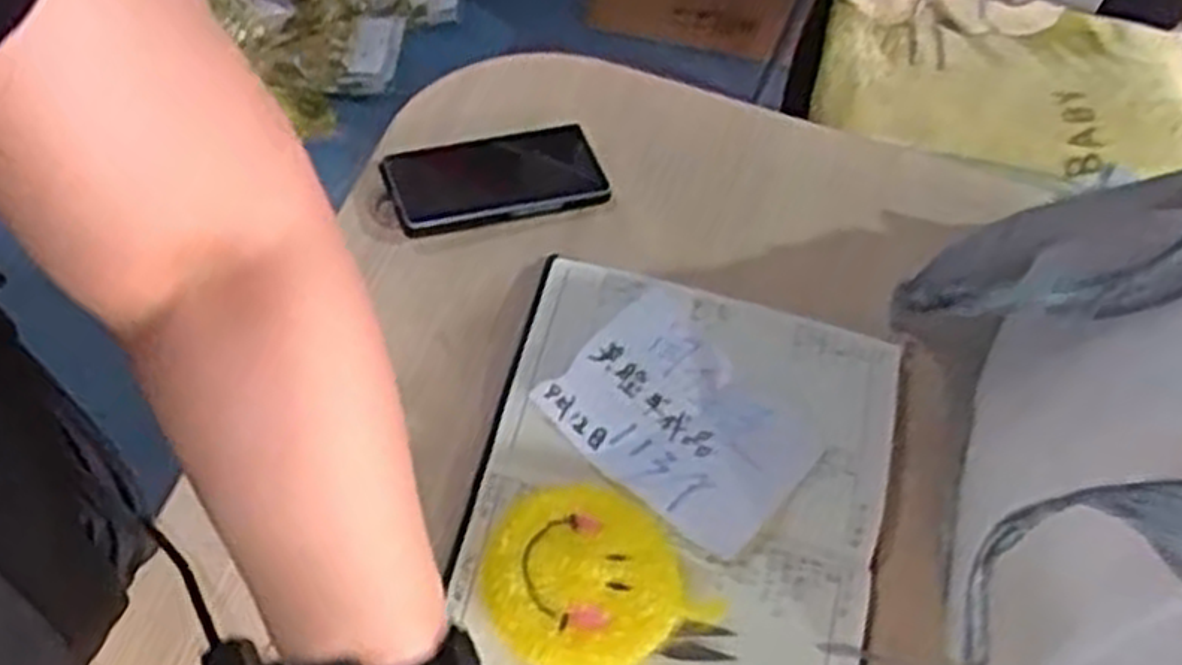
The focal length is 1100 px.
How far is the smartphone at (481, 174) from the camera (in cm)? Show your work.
Edge pixels: (386, 200), (598, 163)
Actual size parallel to the image plane ≈ 15.7 cm
Apparent size = √((598 - 386)² + (200 - 163)²) = 215 px
Depth = focal length × actual size / apparent size = 1100 × 15.7 / 215 = 80.3 cm
